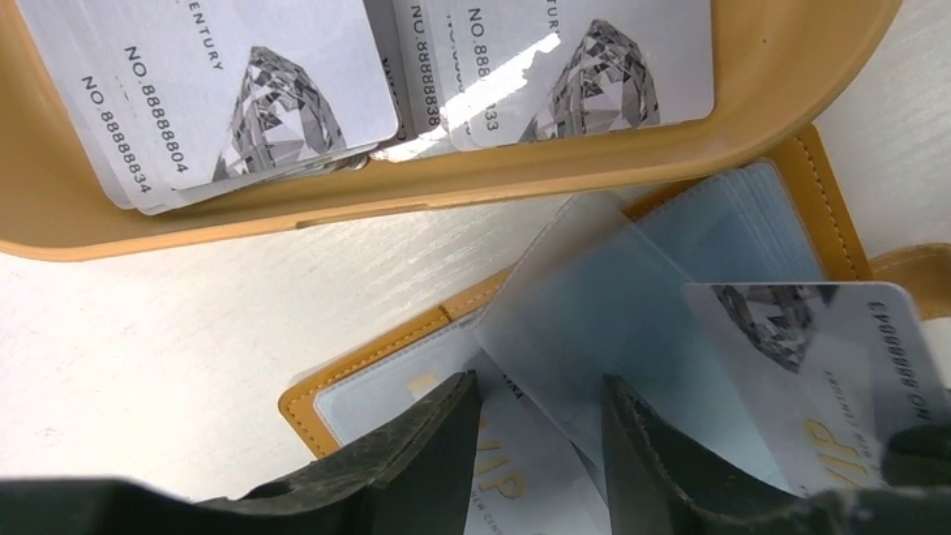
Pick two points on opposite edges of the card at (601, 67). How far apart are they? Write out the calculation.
Actual size ≈ 5.3 cm
Edge pixels: (463, 73), (711, 63)
Size in pixels = √((711 - 463)² + (73 - 63)²) = 248 px
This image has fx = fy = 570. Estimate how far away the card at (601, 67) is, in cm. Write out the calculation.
Distance = focal length × actual size / size in pixels = 570 × 5.3 / 248 = 12.2 cm
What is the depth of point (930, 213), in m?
0.137
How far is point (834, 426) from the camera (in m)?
0.117
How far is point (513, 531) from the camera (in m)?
0.168
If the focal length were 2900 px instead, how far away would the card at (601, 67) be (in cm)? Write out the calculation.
Distance = focal length × actual size / size in pixels = 2900 × 5.3 / 248 = 62.0 cm
